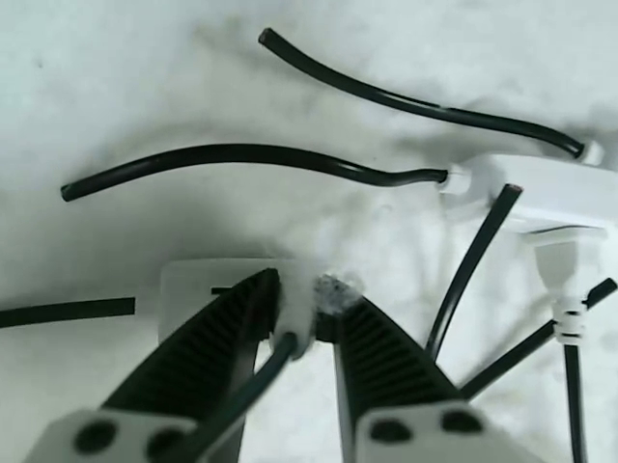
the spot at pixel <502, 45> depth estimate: 7.0 inches
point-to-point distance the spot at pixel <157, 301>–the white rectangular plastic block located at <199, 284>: 0.7 inches
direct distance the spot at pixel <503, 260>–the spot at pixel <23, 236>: 6.7 inches
